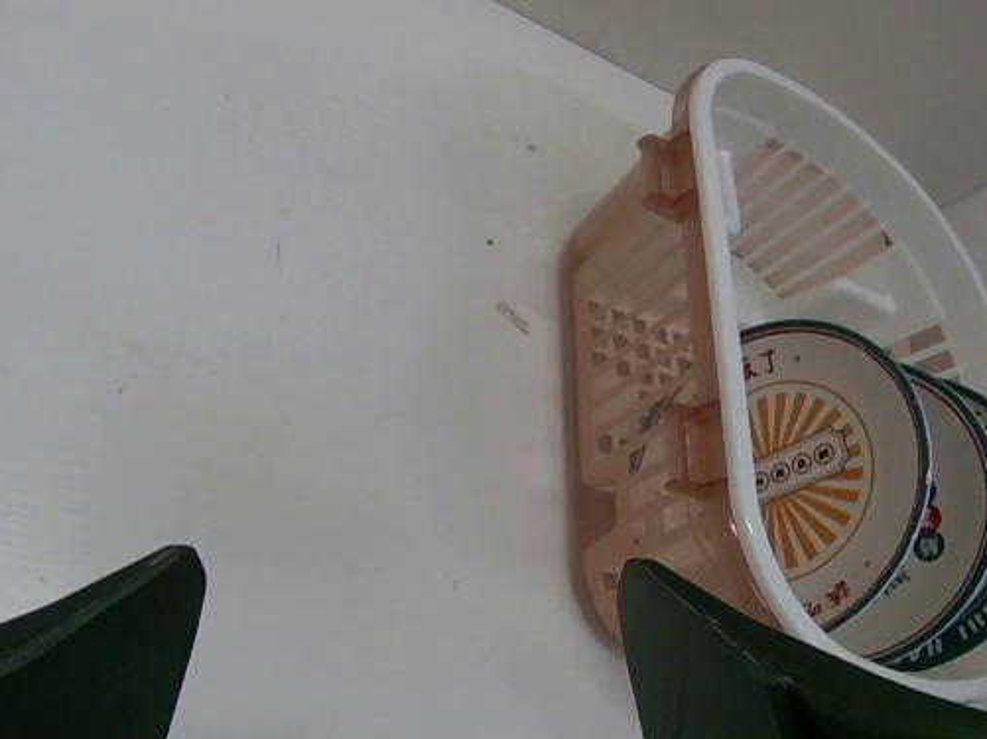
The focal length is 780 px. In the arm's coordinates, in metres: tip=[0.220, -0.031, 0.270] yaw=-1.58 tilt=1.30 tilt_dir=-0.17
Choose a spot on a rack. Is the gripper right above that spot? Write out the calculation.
Rack: pixel (729, 355)
Going straight down, the gripper lands at: (145, 688)
Gap right in the image ≈ 0.232 m
Gap up in the image ≈ 0.165 m
Image right, in the arm's axes = (cos(yaw), sin(yaw)) = (cos(-1.58), sin(-1.58)) = (-0.009, -1.000)
Image up, in the arm's axes = (-sin(yaw), cos(yaw)) = (1.000, -0.009)
Move = gap right × image right + gap up × image up = 0.232 × (-0.009, -1.000) + 0.165 × (1.000, -0.009) = (0.163, -0.233) m
New position = tip + move = (0.220, -0.031) + (0.163, -0.233) = (0.383, -0.264) m
Length of the move = √(0.163² + (-0.233)²) = 0.284 m
Lined up (within 0.02 m)? 0.284 ≥ 0.02, so no
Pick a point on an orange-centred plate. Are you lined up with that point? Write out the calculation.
Orange-centred plate: pixel (812, 483)
Going straight down, the gripper lands at: (145, 688)
Gap right in the image ≈ 0.319 m
Gap up in the image ≈ 0.120 m
Image right, in the arm's axes = (cos(yaw), sin(yaw)) = (cos(-1.58), sin(-1.58)) = (-0.009, -1.000)
Image up, in the arm's axes = (-sin(yaw), cos(yaw)) = (1.000, -0.009)
Move = gap right × image right + gap up × image up = 0.319 × (-0.009, -1.000) + 0.120 × (1.000, -0.009) = (0.117, -0.320) m
New position = tip + move = (0.220, -0.031) + (0.117, -0.320) = (0.337, -0.351) m
Length of the move = √(0.117² + (-0.320)²) = 0.341 m
Lined up (within 0.02 m)? 0.341 ≥ 0.02, so no
